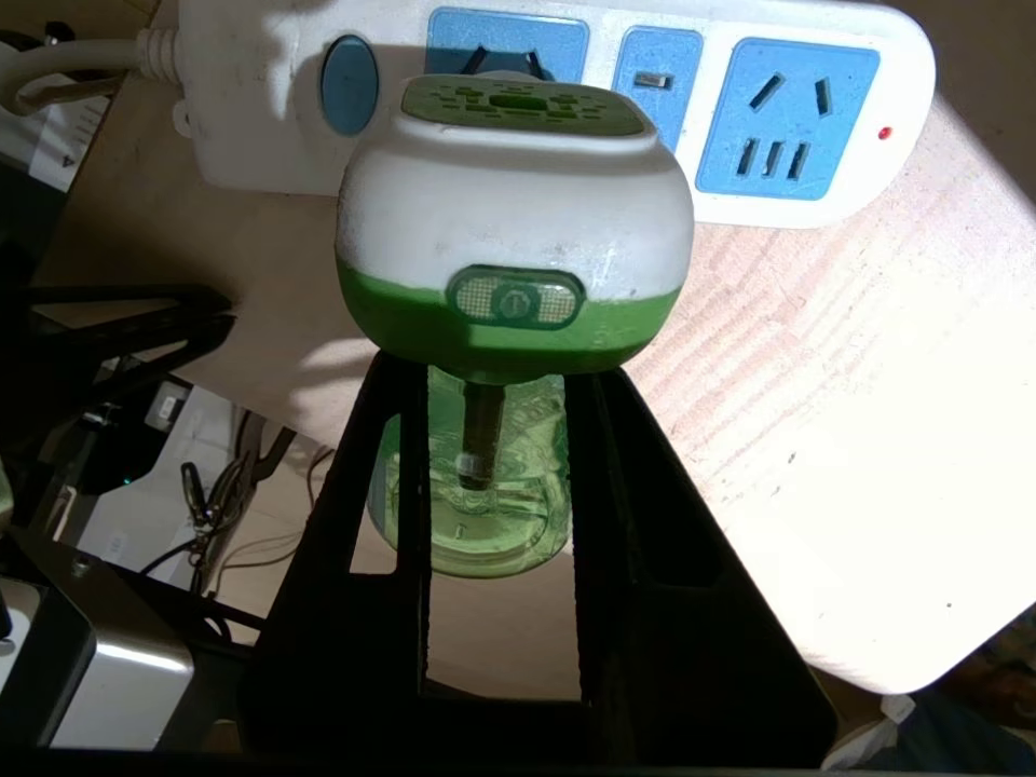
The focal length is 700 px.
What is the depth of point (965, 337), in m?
0.27
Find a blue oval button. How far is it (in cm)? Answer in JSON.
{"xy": [350, 82], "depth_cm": 17.8}
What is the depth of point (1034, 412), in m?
0.29
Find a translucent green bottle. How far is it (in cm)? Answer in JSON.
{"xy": [503, 519], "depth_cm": 12.8}
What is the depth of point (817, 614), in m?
0.34
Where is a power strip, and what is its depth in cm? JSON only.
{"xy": [781, 84], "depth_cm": 18.0}
